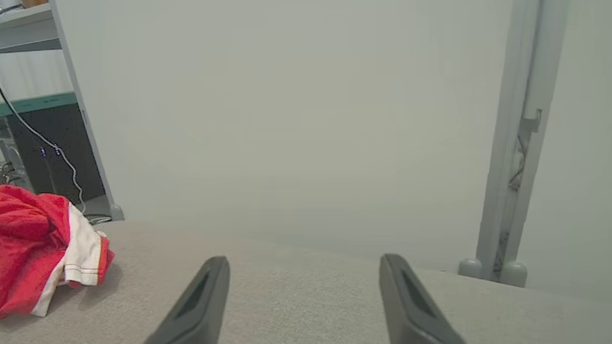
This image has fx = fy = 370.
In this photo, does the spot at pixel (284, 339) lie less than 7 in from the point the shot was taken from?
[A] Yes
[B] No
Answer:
B
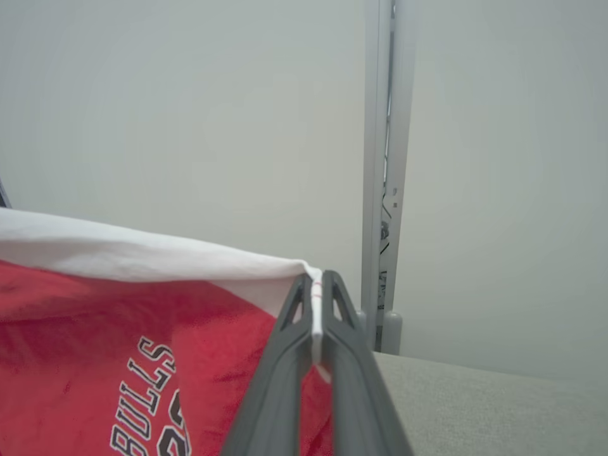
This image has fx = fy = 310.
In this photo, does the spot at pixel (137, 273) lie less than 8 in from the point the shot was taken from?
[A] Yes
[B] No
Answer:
A
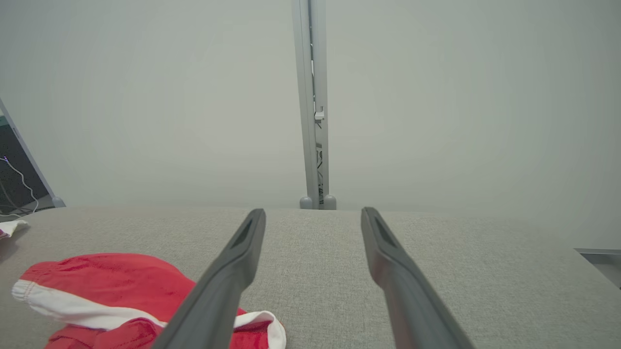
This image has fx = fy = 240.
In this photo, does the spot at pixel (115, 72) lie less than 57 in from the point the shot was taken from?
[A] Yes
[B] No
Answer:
A
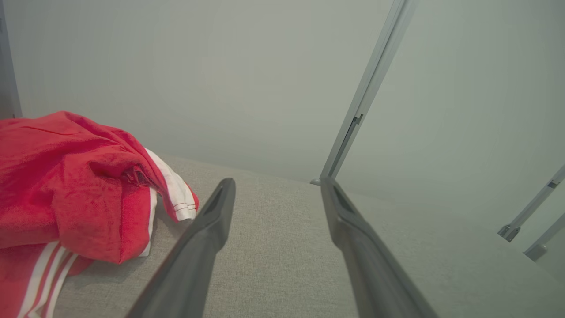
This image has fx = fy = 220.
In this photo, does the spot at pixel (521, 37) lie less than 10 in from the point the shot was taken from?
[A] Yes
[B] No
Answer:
B
